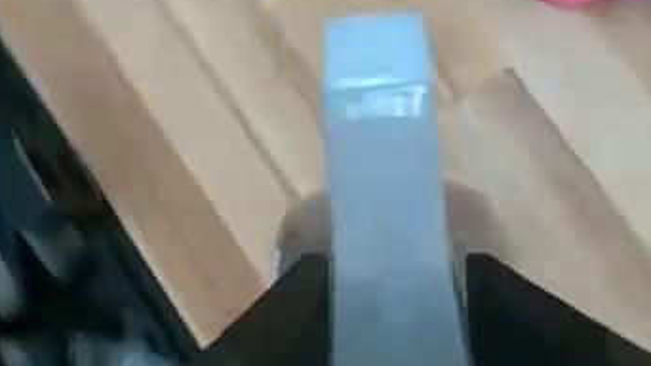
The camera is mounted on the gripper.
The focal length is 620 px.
1. Looking at this photo, would you say the surface at (193, 96) is nearer to the camera than the surface at (636, 218)?
no
2. Depth estimate for the surface at (564, 98), please. Tell me briefly.
The depth is 31.5 cm.
3. Depth of the surface at (516, 252) from the viewer? Tell me briefly.
The camera is 32.0 cm from the surface at (516, 252).
4. Please report the distance between the lens and the surface at (326, 4). Tell me briefly.
Close to 34.1 cm.
